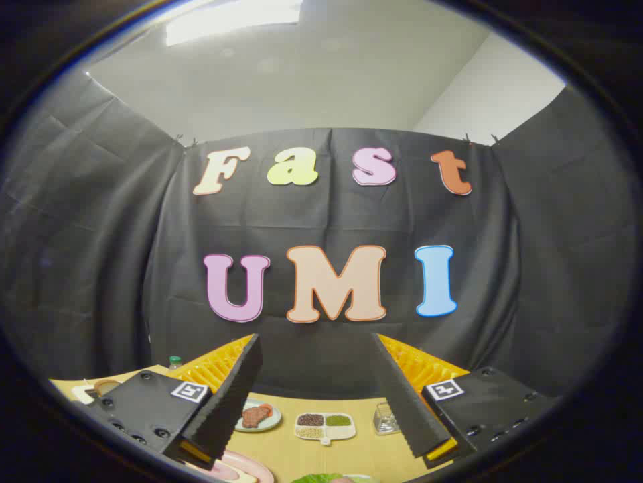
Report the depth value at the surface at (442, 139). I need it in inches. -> about 35.4 in
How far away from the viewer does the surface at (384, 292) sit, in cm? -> about 73.0 cm
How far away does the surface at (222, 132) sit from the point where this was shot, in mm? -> about 1827 mm
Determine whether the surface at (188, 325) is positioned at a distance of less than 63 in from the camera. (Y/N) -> Y
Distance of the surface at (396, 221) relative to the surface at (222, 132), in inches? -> about 80.8 in
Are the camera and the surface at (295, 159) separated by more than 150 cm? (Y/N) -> N
